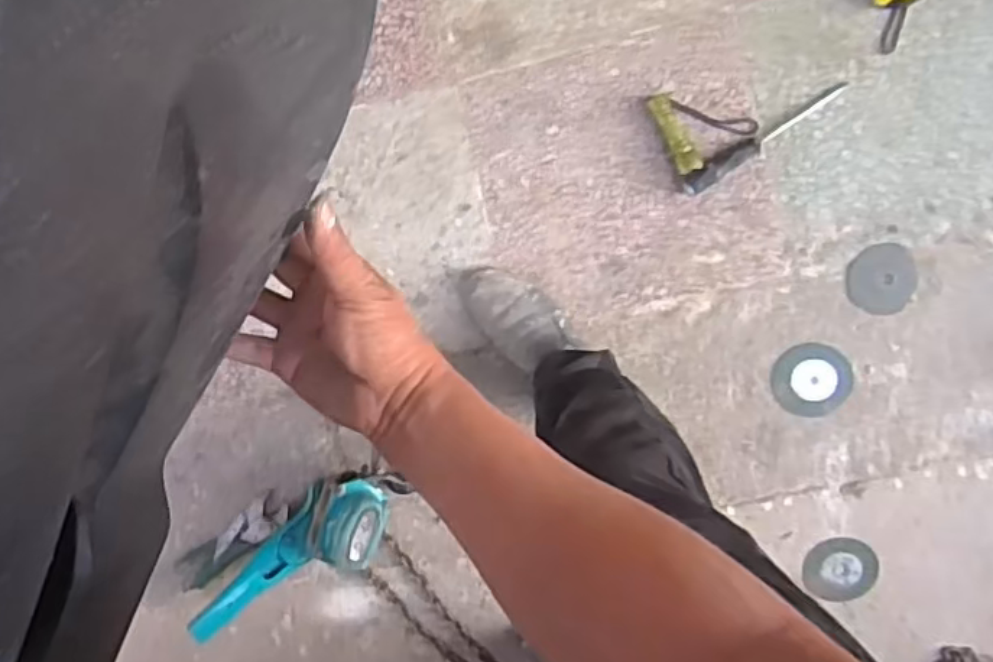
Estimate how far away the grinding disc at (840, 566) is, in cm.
120.5
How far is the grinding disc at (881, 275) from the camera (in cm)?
114.3
